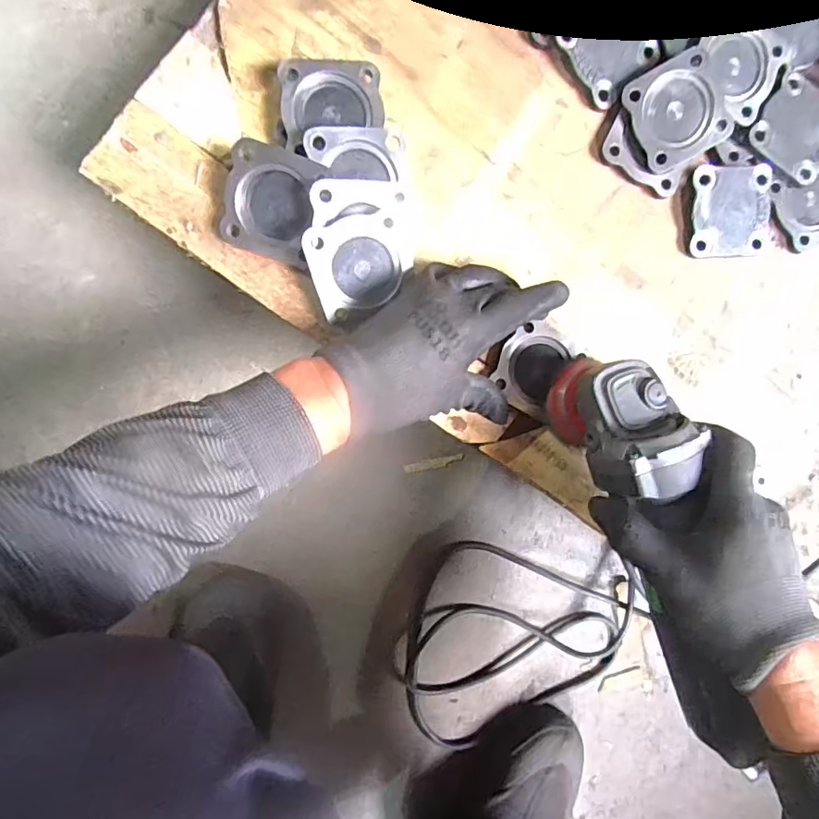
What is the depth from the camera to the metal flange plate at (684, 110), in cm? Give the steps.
Edges: (657, 66), (699, 155)
Real size parallel to the image plane: about 7.5 cm
Apparent size = sqrt((699 - 657)^2 + (155 - 66)^2) = 98 px
Focal length: about 530 px
Depth = focal length * real size / apparent size = 530 * 7.5 / 98 = 40.6 cm
